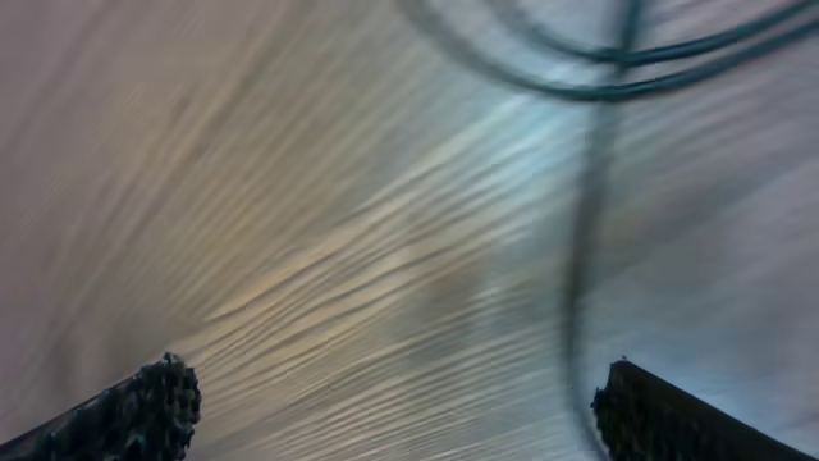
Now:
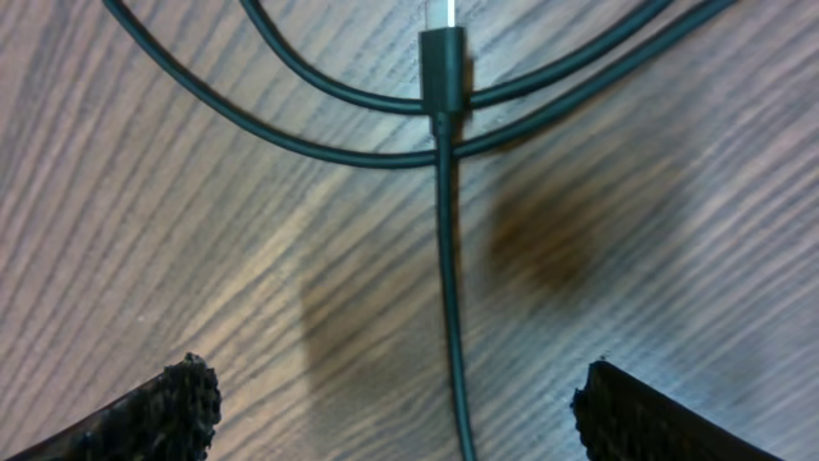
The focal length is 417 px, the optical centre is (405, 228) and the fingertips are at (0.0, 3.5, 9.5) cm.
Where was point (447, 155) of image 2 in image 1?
[615, 90]
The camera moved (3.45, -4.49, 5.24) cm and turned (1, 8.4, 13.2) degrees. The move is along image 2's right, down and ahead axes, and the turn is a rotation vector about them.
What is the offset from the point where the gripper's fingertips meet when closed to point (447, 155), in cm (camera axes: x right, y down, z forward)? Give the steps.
In image 1: (615, 90)
Lens distortion: small
With the camera's turn undone = (615, 90) rotated by (-1, -8.4, -13.2) degrees = (509, 70)
Shift in y = 70 − 155 = -85 px
Pixels from centre = 70 − 228 = -158 px
Depth = (focal length × move down − pixels from centre × move ahead) / shift = (417 × (-4.49) − (-158) × 5.24) / (-85) = (-1872.33 − (-827.92)) / (-85) = -1044.41 / (-85) = 12.3 cm
Right of the camera = (x − centre x) × depth / focal length = (447 − 405) × 12.3 / 417 = 1.2 cm
Down from the camera = (y − centre y) × depth / focal length = (155 − 228) × 12.3 / 417 = -2.2 cm
Offset = (right, down, depth) − fingertips = (1.2, -2.2, 12.3) − (0.0, 3.5, 9.5) = (1.2, -5.7, 2.8) cm
Between the fingers? no
